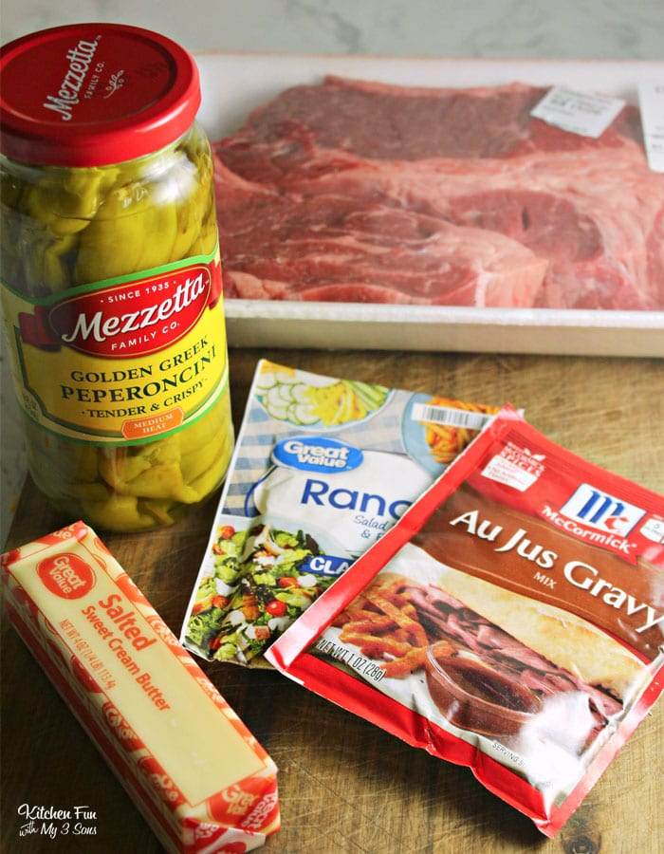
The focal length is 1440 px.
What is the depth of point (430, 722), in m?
0.509
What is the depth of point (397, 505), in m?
0.577
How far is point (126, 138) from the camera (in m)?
0.468
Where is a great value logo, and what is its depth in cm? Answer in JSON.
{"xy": [317, 454], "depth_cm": 59.6}
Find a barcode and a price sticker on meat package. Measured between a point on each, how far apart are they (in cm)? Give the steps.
Barcode: at (450, 416), depth ≈ 61.2 cm
Price sticker on meat package: at (578, 111), depth ≈ 80.0 cm
Gap in the image plane ≈ 19.2 cm
Depth gap = 80.0 − 61.2 = 18.8 cm
Distance = √(gap in the image plane² + depth gap²) = √(19.2² + 18.8²) = 26.9 cm
